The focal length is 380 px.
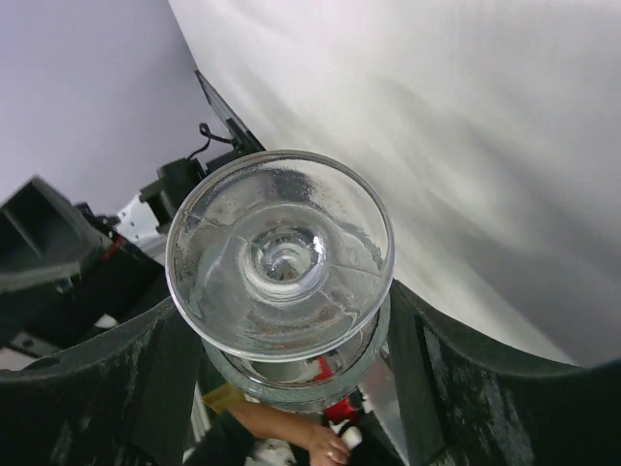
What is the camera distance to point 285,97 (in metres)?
0.26

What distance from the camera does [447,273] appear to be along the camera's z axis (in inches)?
6.39

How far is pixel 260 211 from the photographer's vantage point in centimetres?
10.6

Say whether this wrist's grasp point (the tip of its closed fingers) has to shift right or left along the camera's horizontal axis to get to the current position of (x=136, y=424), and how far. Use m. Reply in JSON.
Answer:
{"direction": "left", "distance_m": 0.031}

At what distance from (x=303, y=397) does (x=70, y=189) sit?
2.593ft

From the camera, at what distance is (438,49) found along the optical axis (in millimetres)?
101

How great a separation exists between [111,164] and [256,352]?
30.47 inches

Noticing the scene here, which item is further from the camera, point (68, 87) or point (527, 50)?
point (68, 87)

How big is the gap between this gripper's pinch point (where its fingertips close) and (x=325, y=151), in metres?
0.11

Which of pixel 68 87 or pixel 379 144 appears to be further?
pixel 68 87

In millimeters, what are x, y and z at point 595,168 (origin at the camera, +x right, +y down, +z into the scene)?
(58, -14, 77)

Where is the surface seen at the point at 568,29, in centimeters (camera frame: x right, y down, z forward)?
(4.6, -3.7, 6.8)

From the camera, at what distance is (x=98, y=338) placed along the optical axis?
86 millimetres

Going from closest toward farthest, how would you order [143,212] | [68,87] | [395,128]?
[395,128] < [143,212] < [68,87]

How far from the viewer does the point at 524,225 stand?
0.10 m

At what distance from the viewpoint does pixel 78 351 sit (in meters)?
0.08

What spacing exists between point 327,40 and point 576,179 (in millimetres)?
114

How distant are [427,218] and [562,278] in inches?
2.41

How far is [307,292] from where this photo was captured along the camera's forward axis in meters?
0.10

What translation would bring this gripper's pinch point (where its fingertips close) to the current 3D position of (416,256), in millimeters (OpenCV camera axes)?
(56, -9, 36)

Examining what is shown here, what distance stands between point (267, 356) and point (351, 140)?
12.8 cm

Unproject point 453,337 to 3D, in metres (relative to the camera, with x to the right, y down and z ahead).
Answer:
(0.032, 0.023, 0.086)

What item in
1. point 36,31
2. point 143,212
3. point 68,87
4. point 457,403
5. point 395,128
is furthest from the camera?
point 68,87

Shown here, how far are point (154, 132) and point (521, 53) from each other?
76.9 centimetres

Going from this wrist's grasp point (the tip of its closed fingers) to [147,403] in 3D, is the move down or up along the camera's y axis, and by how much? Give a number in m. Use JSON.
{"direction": "down", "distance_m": 0.018}

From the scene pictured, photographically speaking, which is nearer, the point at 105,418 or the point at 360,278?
the point at 105,418

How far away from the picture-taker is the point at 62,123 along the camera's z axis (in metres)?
0.66
